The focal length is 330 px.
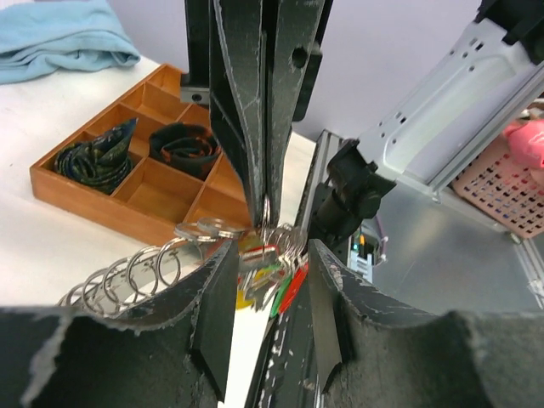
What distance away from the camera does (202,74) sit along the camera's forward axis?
0.637 feet

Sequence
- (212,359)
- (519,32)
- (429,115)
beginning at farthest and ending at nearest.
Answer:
(429,115), (519,32), (212,359)

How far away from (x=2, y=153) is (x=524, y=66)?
60.4 centimetres

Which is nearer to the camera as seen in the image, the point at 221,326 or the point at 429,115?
the point at 221,326

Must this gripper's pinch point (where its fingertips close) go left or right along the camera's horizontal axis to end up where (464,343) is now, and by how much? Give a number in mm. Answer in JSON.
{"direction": "right", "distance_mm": 21}

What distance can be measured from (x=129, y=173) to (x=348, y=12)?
19.38 inches

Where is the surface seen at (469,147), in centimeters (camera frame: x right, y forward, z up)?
(41.5, 70.9, 12.1)

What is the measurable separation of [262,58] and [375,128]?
315mm

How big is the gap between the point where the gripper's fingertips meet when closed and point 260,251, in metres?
0.022

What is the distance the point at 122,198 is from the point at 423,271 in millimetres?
487

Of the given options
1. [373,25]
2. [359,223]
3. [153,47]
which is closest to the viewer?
[359,223]

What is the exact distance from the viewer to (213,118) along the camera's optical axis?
19.7 cm

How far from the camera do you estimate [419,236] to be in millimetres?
635

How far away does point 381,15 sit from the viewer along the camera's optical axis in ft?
1.978

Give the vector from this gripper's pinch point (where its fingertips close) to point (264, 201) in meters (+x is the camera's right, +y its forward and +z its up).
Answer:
(-0.004, 0.011, 0.020)

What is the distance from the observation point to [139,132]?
0.497m

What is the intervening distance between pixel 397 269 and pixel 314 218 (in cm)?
16.2

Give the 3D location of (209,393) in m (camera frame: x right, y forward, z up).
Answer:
(-0.017, 0.083, -0.048)

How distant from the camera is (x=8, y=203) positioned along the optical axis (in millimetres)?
365

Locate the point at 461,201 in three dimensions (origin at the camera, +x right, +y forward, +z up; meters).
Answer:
(0.444, 0.796, 0.004)

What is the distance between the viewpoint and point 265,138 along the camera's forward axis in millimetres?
156

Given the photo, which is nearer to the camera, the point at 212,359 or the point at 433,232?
the point at 212,359

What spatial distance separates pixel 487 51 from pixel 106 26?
59.8 cm

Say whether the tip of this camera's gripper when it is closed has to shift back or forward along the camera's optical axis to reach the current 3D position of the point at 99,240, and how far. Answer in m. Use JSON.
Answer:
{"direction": "forward", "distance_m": 0.229}

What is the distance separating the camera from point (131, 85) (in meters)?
0.601

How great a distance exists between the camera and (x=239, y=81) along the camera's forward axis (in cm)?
14.6

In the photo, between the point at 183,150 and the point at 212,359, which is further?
the point at 183,150
